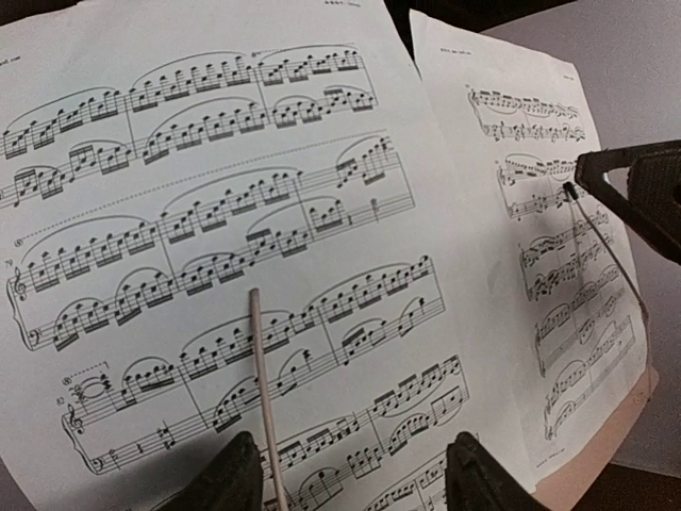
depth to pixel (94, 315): 0.092 meters
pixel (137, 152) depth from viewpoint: 0.102 meters
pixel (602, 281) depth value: 0.221 meters
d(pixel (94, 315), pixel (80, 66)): 0.087 meters
